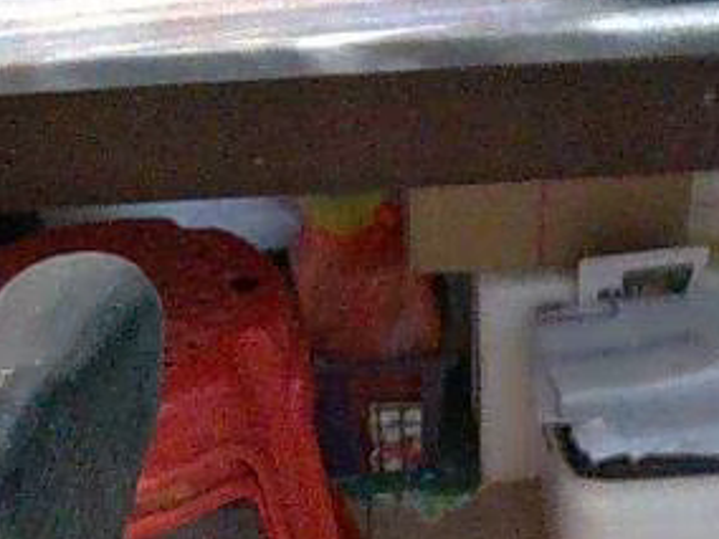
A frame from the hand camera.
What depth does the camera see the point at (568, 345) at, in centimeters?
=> 102.5 cm
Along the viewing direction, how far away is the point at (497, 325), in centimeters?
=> 110.1 cm
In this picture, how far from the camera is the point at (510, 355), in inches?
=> 44.1 in
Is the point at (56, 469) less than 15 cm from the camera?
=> yes
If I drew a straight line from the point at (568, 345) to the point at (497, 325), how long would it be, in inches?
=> 3.9 in
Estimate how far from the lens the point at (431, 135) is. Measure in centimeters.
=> 52.5 cm
